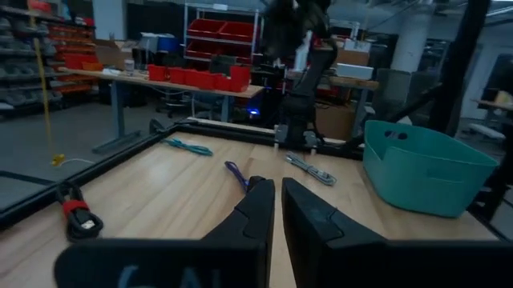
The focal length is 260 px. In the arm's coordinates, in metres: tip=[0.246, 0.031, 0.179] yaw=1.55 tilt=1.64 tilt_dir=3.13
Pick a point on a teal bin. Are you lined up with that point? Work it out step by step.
Teal bin: at (428, 171)
Where the gripper would land, going straight down: below the picture
Error right in the picture ≈ 0.301 m
Error up in the picture ≈ 0.323 m
Picture right, in the arm's axes = (cos(yaw), sin(yaw)) = (cos(1.55), sin(1.55)) = (0.021, 1.000)
Picture up, in the arm's axes = (-sin(yaw), cos(yaw)) = (-1.000, 0.021)
Move = error right · picture right + error up · picture up = 0.301 · (0.021, 1.000) + 0.323 · (-1.000, 0.021) = (-0.317, 0.308) m
New position = tip + move = (0.246, 0.031) + (-0.317, 0.308) = (-0.071, 0.339) m
Distance to move = √((-0.317)² + 0.308²) = 0.442 m
Lined up (within 0.02 m)? 0.442 ≥ 0.02, so no
